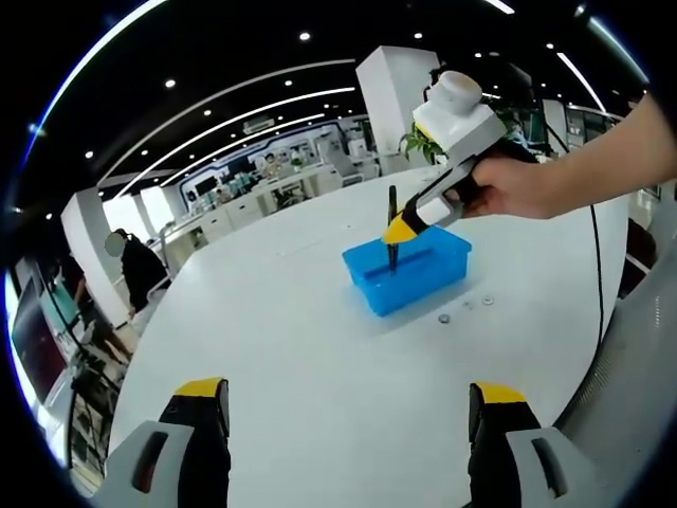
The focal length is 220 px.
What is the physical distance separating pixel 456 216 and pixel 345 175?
7.663 ft

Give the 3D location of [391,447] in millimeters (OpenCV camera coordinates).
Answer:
(38, 155, 152)

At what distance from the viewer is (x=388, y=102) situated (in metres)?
2.375

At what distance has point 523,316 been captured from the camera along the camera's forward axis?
218 millimetres

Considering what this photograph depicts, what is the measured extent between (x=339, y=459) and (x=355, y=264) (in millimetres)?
284

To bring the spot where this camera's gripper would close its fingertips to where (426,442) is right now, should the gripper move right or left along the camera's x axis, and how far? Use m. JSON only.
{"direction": "right", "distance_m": 0.064}

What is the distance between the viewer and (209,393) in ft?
0.245

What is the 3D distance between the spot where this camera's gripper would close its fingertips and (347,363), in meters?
0.138

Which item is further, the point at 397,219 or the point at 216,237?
the point at 216,237

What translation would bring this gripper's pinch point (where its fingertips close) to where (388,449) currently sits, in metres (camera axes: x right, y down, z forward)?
(0.031, 0.098, 0.036)

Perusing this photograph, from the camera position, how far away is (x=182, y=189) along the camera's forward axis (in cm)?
438.2

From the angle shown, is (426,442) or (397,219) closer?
(426,442)

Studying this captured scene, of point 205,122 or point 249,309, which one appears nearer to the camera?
point 249,309

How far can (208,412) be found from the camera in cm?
6.2

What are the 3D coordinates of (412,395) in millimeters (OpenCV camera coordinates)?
(62, 121, 192)

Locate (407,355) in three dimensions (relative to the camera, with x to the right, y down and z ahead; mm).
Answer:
(65, 92, 234)

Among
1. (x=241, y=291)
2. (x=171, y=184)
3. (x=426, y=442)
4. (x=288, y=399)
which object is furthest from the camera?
(x=171, y=184)

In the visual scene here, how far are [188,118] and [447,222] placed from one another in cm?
452.9

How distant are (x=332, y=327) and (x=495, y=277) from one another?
0.844 ft

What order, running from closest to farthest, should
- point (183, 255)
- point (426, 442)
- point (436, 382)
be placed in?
1. point (426, 442)
2. point (436, 382)
3. point (183, 255)

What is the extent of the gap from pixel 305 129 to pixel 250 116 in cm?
140.1

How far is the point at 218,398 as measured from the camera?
2.90 inches

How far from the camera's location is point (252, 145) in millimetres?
4414

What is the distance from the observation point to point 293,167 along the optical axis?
4.395 metres

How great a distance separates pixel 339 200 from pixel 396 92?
2.524 meters

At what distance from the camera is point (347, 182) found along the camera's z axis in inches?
89.49

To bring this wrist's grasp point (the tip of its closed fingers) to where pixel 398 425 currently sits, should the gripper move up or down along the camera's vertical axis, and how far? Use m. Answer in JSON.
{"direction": "down", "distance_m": 0.083}
